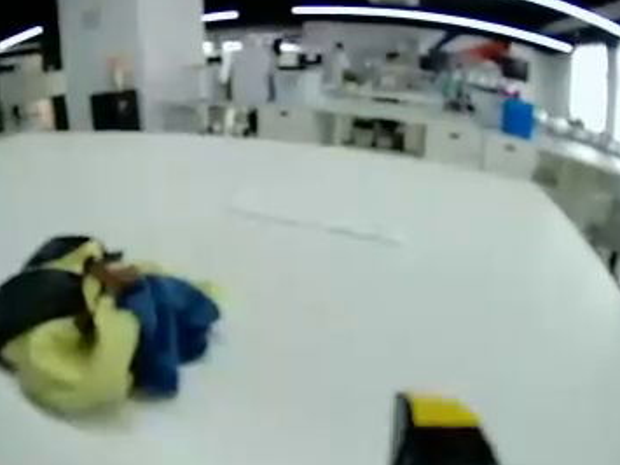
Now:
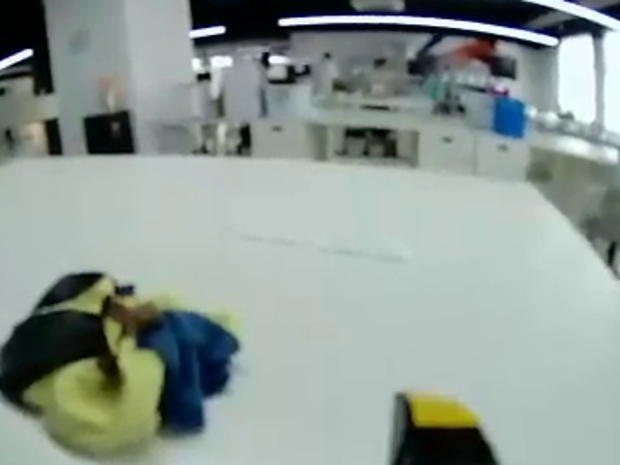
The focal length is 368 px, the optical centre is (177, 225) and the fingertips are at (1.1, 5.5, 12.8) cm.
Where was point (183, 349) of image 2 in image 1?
[161, 313]
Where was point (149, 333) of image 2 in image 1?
[128, 294]
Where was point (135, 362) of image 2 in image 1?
[110, 321]
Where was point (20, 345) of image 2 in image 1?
[3, 303]
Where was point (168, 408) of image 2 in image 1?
[141, 369]
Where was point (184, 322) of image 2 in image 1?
[165, 287]
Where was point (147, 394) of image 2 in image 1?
[120, 353]
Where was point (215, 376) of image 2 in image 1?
[193, 343]
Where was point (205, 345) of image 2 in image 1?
[184, 310]
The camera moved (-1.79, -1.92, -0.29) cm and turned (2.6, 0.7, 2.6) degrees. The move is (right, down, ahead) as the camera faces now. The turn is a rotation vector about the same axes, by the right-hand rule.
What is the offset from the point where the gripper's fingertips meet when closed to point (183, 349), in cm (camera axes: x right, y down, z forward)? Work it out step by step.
Match in image 1: (161, 313)
Lens distortion: small
With the camera's turn undone = (161, 313) rotated by (-2.6, -0.7, -2.6) degrees = (161, 332)
Parallax in x = 161 - 183 = -22 px
Pixels from centre = 161 - 177 = -16 px
Depth = (focal length * move right - pixels from centre * move ahead) / parallax = (368 * (-1.79) - (-16) * (-0.29)) / (-22) = (-658.72 - 4.64) / (-22) = -663.36 / (-22) = 30.2 cm
Right of the camera: about 0.5 cm
Down from the camera: about 10.7 cm
From the fingertips = (right, down, depth) - fingertips = (0.5, 10.7, 30.2) - (1.1, 5.5, 12.8) = (-0.6, 5.2, 17.4) cm
Is that point where the fingertips would close? no
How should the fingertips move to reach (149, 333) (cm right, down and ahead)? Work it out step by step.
Match in image 1: (128, 294)
Lens distortion: small
With the camera's turn undone = (128, 294) rotated by (-2.6, -0.7, -2.6) degrees = (127, 314)
Parallax in x = 127 - 149 = -22 px
Pixels from centre = 127 - 177 = -50 px
Depth = (focal length * move right - pixels from centre * move ahead) / parallax = (368 * (-1.79) - (-50) * (-0.29)) / (-22) = (-658.72 - 14.5) / (-22) = -673.22 / (-22) = 30.6 cm
Right of the camera: about -2.4 cm
Down from the camera: about 9.3 cm
From the fingertips = (right, down, depth) - fingertips = (-2.4, 9.3, 30.6) - (1.1, 5.5, 12.8) = (-3.5, 3.8, 17.8) cm
Is that point where the fingertips would close? no
